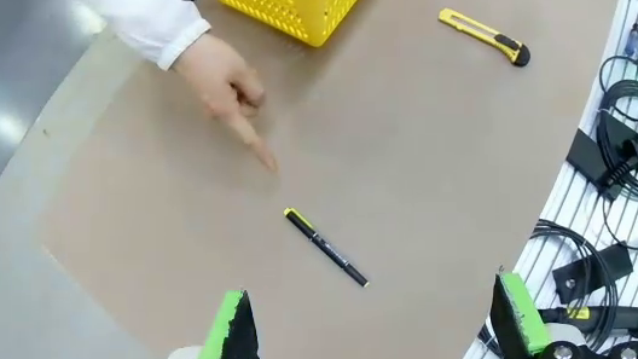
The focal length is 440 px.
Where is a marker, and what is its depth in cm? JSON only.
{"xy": [290, 214], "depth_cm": 52.4}
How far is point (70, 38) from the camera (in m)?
1.75
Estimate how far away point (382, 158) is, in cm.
54.7
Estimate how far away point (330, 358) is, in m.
0.48
